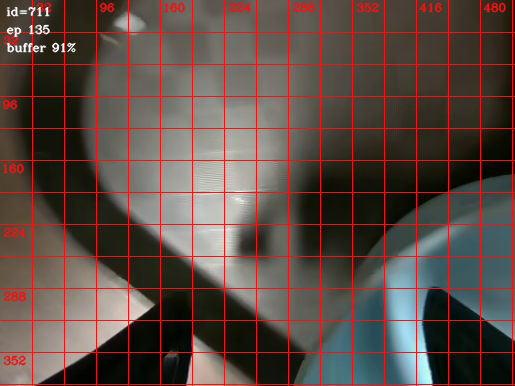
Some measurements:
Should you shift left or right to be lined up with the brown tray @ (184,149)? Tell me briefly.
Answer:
That's left.
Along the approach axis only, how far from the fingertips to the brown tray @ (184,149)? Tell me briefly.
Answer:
Something like 0.035 m.
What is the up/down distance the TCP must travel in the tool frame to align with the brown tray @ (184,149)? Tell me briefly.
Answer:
Moving 0.037 m up aligns it.
